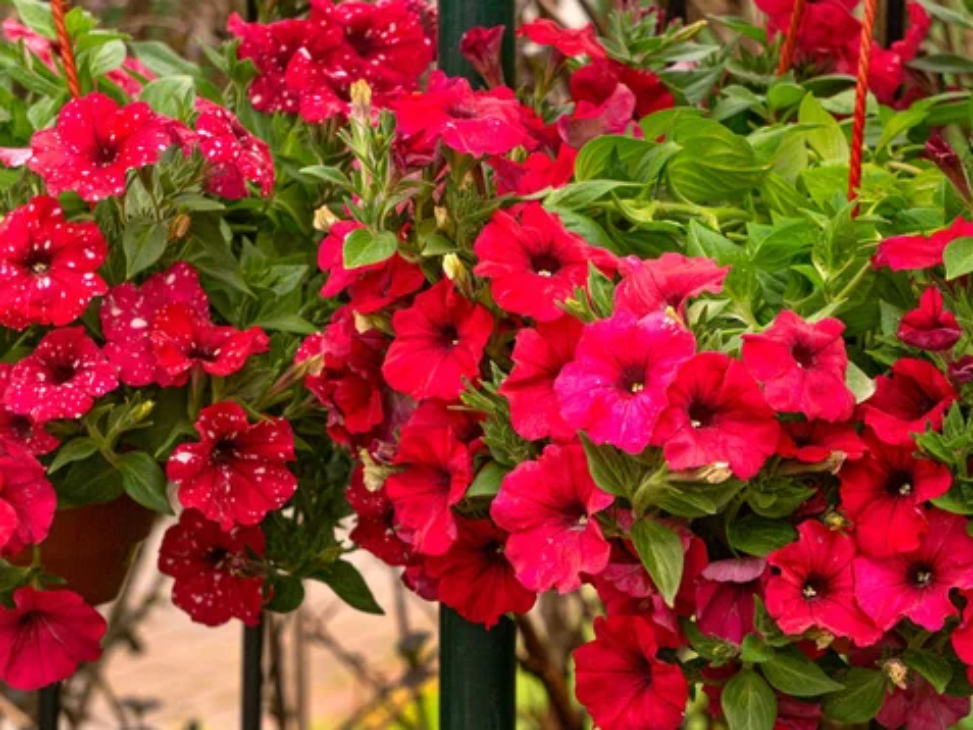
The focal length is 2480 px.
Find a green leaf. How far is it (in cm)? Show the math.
Pixel: (659, 555)
Edge pixels: (645, 518), (674, 600)
Apparent size = √((674 - 645)² + (600 - 518)²) = 87 px
Actual size ≈ 3.8 cm
Distance from the camera = focal length · actual size / apparent size = 2480 · 3.8 / 87 = 108.3 cm
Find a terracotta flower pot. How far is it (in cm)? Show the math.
Pixel: (96, 547)
Edge pixels: (60, 576), (141, 506)
Apparent size = √((141 - 60)² + (576 - 506)²) = 107 px
Actual size ≈ 5.6 cm
Distance from the camera = focal length · actual size / apparent size = 2480 · 5.6 / 107 = 129.8 cm
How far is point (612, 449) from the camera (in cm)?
109.8
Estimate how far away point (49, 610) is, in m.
1.260
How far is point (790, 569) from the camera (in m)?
1.111
